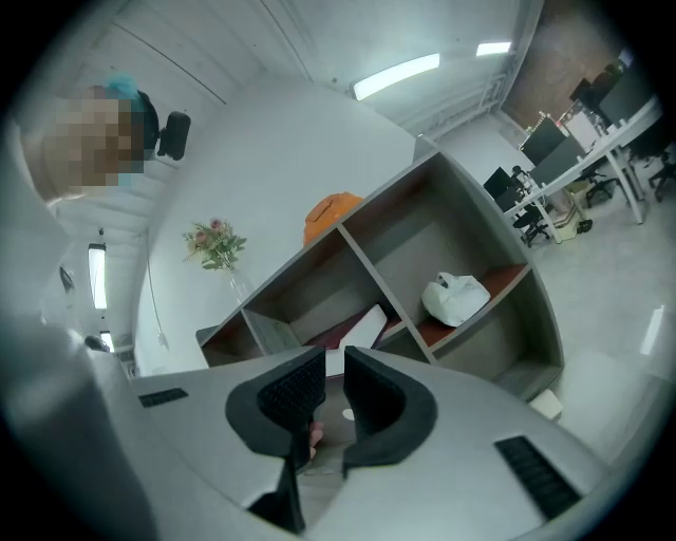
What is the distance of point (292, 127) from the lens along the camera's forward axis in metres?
0.53

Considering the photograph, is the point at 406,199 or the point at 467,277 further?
the point at 406,199

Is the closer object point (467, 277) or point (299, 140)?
point (467, 277)

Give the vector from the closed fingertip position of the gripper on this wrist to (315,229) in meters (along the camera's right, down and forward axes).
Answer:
(-0.041, -0.136, 0.230)

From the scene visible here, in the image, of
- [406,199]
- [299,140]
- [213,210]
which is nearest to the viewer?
[406,199]

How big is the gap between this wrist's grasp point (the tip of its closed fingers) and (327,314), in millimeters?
342

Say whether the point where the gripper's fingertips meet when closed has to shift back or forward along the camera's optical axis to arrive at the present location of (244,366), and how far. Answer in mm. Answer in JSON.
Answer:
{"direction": "back", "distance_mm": 38}

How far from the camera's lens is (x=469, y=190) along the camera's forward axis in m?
0.25

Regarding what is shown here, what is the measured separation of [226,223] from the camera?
0.46 m

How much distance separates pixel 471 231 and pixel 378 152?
347 mm

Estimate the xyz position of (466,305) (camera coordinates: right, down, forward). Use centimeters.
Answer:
(21.9, 6.4, 22.5)

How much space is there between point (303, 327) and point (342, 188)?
433 millimetres

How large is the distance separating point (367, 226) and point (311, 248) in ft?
0.50

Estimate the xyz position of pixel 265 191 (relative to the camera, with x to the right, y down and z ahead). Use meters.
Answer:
(-0.272, -0.290, 0.541)

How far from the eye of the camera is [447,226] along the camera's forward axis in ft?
1.14

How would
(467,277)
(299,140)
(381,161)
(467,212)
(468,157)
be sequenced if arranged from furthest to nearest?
1. (468,157)
2. (299,140)
3. (381,161)
4. (467,212)
5. (467,277)

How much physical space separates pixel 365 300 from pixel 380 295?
1.61 inches

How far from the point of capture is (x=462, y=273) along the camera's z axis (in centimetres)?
33.3

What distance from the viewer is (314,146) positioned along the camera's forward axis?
488 millimetres

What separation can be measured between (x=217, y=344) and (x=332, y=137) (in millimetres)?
862

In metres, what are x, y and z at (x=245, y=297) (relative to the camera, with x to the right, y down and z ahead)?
(-0.271, 0.086, 0.430)

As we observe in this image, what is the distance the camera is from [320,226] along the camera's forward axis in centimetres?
33.4

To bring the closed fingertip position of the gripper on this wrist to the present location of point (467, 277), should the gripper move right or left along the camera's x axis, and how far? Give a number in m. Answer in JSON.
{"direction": "right", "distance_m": 0.239}

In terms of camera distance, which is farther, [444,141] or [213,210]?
[444,141]

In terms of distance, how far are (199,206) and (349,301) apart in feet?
3.22

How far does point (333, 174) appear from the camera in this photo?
459 millimetres

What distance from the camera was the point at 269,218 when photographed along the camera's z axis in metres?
0.53
